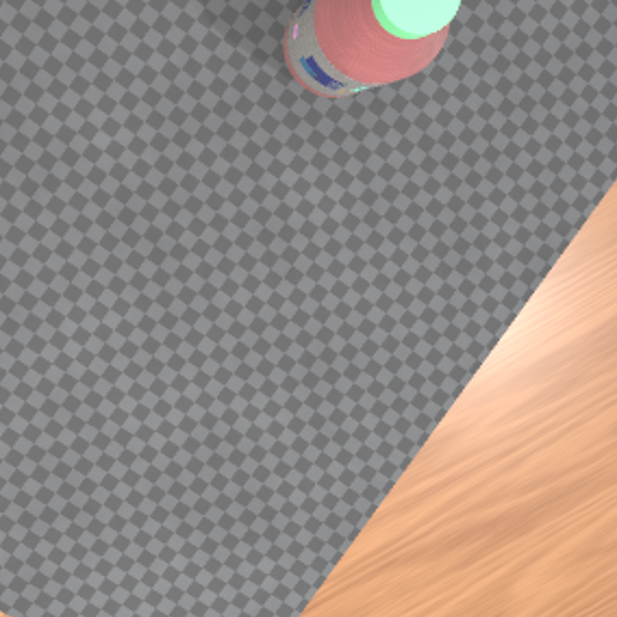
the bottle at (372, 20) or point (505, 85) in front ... the bottle at (372, 20)
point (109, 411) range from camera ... 49 cm
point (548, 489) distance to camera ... 54 cm
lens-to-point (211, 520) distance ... 51 cm
